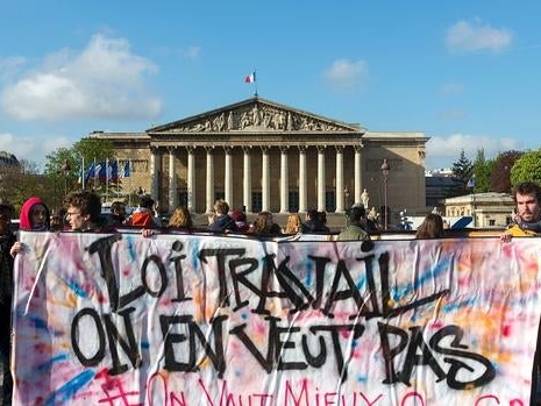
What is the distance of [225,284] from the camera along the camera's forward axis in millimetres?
5443

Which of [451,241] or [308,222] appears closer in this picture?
[451,241]

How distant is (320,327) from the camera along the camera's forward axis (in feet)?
17.7

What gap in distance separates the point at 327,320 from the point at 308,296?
24 centimetres

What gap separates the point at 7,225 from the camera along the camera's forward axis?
626 centimetres

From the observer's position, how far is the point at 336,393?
5293 millimetres

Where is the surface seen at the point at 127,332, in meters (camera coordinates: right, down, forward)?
(-1.12, 1.01, 5.43)

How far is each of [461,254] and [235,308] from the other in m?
1.84

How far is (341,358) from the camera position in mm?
5356

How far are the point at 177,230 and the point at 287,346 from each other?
4.65ft

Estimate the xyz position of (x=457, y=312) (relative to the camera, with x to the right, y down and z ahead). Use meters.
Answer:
(1.47, 0.86, 5.47)

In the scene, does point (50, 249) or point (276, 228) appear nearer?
point (50, 249)

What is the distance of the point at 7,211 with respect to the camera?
633 centimetres

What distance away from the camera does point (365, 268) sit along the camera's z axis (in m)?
5.49

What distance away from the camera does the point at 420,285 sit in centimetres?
549

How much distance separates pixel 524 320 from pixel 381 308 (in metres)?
1.12

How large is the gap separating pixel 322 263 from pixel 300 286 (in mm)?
254

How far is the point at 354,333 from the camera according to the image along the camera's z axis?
5.40 meters

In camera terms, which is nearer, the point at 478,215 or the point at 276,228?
the point at 276,228

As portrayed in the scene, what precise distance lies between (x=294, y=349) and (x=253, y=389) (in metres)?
0.44

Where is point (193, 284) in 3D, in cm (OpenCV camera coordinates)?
(-60, 64, 546)

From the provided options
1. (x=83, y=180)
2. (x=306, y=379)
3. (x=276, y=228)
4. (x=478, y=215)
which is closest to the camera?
(x=306, y=379)

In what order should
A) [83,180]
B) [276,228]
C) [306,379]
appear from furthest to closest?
[83,180]
[276,228]
[306,379]
